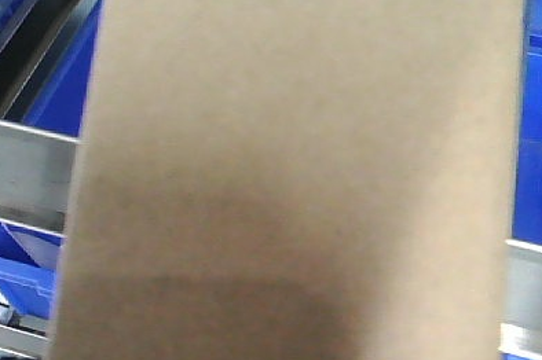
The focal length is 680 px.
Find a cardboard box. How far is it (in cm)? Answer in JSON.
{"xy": [288, 237], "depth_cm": 7.6}
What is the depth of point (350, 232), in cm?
7.6
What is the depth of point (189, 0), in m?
0.08
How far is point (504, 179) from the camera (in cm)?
7.9
